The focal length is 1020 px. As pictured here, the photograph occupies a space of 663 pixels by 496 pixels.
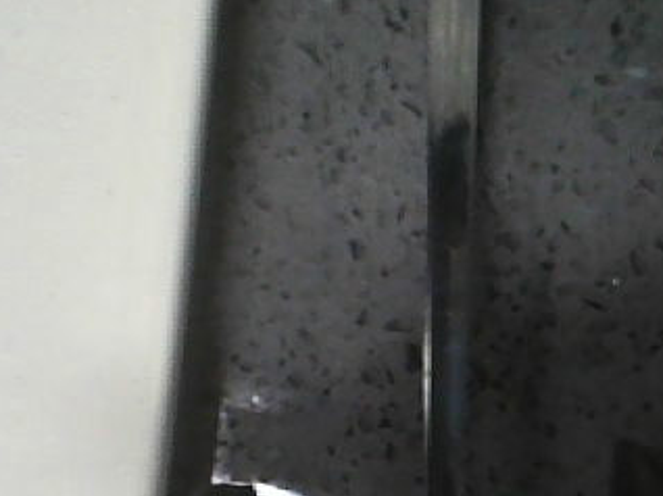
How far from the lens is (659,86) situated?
0.533 feet

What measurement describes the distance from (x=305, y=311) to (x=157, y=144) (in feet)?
0.12

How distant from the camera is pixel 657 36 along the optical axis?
0.16 meters

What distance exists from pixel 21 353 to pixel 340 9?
78mm

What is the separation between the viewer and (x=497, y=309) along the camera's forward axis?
6.54 inches

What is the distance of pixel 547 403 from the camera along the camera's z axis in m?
0.17

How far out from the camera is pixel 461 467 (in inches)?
6.56

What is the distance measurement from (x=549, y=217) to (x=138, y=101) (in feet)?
0.23

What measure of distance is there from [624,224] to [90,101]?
0.295 feet

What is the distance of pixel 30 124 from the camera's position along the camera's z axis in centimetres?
17.7

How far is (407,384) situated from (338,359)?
0.040 ft

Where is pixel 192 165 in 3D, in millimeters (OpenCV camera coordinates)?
(-22, -13, 169)

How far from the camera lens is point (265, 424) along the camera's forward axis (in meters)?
0.17

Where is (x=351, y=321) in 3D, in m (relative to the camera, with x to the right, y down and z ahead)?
(0.003, 0.012, 0.170)

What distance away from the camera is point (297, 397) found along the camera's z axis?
0.17 metres

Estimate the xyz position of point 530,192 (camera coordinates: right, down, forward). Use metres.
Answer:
(0.032, -0.009, 0.166)

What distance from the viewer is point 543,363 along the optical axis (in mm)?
165
